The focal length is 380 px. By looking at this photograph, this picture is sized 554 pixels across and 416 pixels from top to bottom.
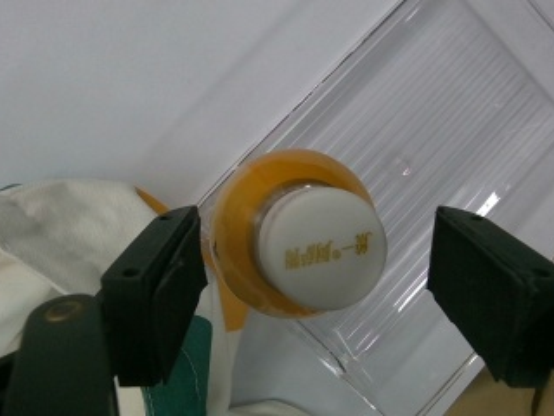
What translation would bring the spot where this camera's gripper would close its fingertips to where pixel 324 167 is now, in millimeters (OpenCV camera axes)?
(5, -21, 7)

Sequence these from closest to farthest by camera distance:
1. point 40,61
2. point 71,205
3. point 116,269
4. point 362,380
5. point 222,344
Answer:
point 116,269 < point 71,205 < point 222,344 < point 40,61 < point 362,380

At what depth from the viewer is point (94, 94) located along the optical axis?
0.789ft

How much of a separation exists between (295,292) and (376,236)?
0.91 inches

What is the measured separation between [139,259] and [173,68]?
0.20 meters

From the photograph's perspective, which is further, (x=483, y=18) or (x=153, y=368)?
(x=483, y=18)

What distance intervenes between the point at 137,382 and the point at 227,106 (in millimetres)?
206

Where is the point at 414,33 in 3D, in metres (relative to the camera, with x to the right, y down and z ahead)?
(0.098, -0.124, 0.266)

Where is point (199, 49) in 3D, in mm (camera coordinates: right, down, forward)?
(-51, -105, 249)

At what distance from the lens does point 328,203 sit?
87mm

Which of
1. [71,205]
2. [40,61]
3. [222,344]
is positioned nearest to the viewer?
[71,205]

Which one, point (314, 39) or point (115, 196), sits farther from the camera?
point (314, 39)

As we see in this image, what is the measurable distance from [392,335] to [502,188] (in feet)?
0.45

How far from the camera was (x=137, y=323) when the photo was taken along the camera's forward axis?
2.68 inches

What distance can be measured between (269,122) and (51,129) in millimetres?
139

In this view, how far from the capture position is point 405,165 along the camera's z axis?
26.7 centimetres

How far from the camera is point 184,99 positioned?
248 millimetres

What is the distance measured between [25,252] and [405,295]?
233mm

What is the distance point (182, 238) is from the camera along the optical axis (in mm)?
87

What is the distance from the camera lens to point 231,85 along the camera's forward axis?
25.2cm

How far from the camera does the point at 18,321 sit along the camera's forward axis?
17.5 centimetres

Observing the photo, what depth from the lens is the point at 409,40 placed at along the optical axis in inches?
10.46

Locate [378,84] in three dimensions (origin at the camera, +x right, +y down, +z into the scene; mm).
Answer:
(71, -87, 263)

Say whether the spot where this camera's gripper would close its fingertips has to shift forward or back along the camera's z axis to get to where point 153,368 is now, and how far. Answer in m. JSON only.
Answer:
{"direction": "back", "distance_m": 0.042}

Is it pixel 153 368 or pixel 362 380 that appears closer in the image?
pixel 153 368

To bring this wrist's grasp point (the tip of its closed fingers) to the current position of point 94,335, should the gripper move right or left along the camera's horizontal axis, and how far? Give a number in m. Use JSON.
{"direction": "left", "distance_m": 0.039}

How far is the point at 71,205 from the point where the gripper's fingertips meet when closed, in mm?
111
